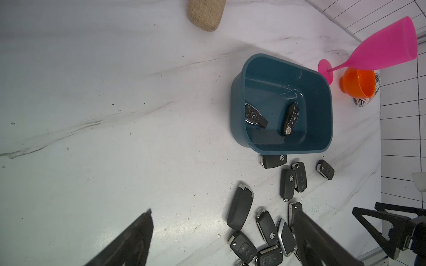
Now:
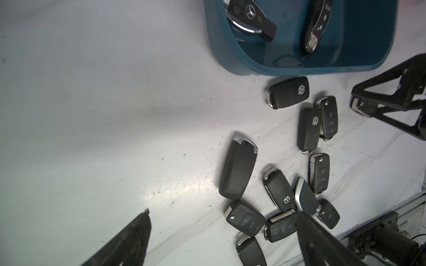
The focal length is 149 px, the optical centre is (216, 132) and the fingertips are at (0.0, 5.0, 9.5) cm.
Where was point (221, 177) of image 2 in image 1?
[229, 212]
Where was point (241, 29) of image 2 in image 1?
[248, 122]
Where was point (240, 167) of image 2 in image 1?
[242, 206]
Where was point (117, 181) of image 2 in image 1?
[166, 207]
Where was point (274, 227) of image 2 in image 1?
[263, 258]
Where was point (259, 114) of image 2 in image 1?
[255, 171]
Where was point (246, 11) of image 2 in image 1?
[251, 115]
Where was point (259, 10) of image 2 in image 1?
[258, 113]
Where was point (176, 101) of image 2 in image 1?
[207, 159]
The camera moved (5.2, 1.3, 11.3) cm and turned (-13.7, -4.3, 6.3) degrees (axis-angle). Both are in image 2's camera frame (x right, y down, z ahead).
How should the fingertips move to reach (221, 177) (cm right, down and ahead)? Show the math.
Match in image 1: (229, 212)
Lens distortion: small
Without the rotation = (229, 212) rotated by (13.7, 4.3, -6.3) degrees = (245, 169)
Shift in x = 245 − 221 = 24 px
Pixels from centre = 245 − 216 = 29 px
Depth = (focal length × move right − pixels from centre × move ahead) / shift = (149 × 5.2 − 29 × 11.3) / 24 = (774.8 − 327.7) / 24 = 447.1 / 24 = 18.6 cm
Right of the camera ≈ 0.6 cm
Down from the camera ≈ 5.2 cm
From the fingertips = (right, down, depth) − fingertips = (0.6, 5.2, 18.6) − (0.0, 5.0, 9.5) = (0.6, 0.2, 9.1) cm
Would closing now pinch that exact spot? no
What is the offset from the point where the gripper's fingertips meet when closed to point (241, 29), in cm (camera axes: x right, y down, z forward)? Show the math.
Match in image 1: (248, 122)
Lens distortion: small, but non-square pixels can throw off triangulation
Estimated depth ≈ 16.7 cm
Right of the camera ≈ 2.7 cm
Down from the camera ≈ -10.8 cm
From the fingertips = (right, down, depth) − fingertips = (2.7, -10.8, 16.7) − (0.0, 5.0, 9.5) = (2.7, -15.8, 7.2) cm
Would closing now pinch that exact spot? no
